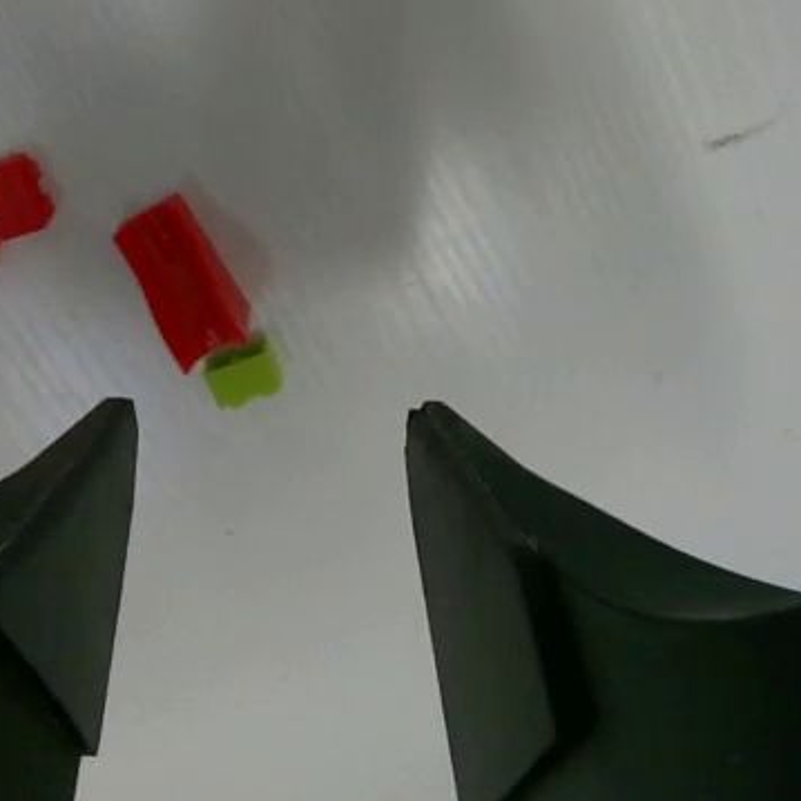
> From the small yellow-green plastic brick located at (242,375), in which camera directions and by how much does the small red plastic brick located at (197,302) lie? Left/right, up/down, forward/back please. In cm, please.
left: 0.9 centimeters, up: 1.7 centimeters, back: 1.1 centimeters
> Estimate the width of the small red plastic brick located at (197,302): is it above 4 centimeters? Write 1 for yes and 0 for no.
0
